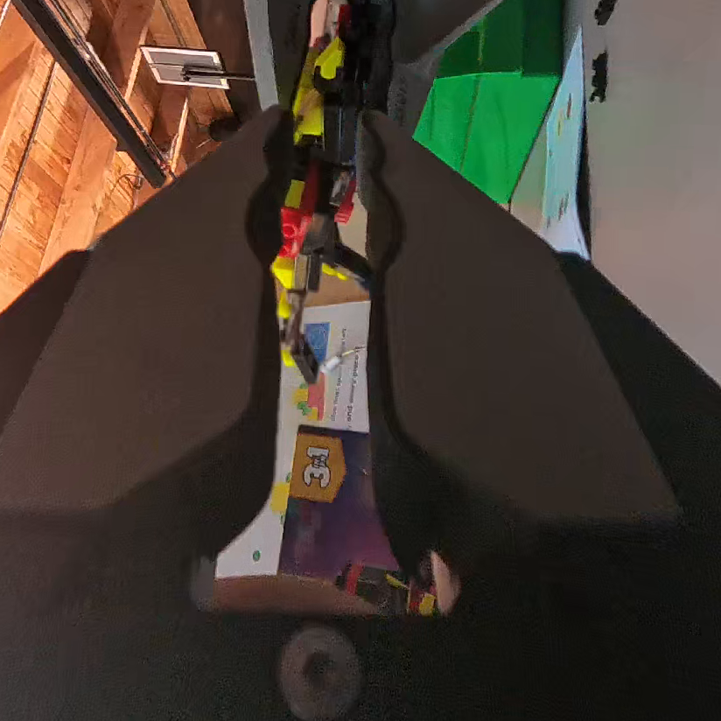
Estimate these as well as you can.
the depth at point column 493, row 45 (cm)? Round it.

39 cm

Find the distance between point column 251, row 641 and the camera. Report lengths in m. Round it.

0.06 m

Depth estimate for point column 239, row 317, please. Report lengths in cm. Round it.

9 cm

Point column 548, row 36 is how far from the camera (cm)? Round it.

40 cm

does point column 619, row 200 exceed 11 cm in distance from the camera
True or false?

True

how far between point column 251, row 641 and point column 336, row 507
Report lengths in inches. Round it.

14 in

